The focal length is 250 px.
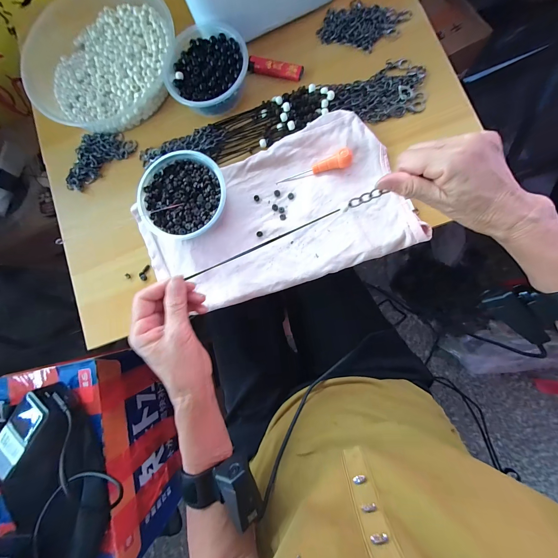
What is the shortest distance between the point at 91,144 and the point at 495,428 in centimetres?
117.4

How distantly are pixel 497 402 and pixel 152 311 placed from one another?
97.2cm

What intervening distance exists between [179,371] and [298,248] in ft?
0.648

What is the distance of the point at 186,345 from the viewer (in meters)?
0.256

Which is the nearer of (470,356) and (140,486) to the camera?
(140,486)

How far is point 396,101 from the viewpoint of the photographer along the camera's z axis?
12.97 inches

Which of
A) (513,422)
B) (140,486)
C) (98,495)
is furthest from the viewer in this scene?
(513,422)

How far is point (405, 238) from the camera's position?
0.315 m

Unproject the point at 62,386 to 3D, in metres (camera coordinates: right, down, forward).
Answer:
(-0.345, 0.172, 0.404)

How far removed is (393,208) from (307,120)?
0.161m

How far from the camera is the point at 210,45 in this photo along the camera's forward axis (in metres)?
0.331

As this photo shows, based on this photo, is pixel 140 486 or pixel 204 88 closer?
pixel 204 88

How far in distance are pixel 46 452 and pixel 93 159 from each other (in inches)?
17.42

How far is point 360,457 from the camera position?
0.810 ft

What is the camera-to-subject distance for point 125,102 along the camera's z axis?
362 millimetres

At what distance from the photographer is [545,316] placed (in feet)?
0.831

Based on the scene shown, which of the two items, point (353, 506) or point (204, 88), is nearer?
point (353, 506)

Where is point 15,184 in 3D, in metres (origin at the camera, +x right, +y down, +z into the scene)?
(-0.573, -0.206, 0.550)

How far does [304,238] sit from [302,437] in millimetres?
262

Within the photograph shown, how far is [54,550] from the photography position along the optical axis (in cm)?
37.3

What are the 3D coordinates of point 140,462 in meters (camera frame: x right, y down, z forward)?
(-0.246, 0.326, 0.451)

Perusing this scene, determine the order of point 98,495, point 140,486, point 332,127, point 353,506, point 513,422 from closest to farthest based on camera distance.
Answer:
point 353,506 < point 332,127 < point 98,495 < point 140,486 < point 513,422

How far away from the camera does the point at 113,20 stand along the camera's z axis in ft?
1.255
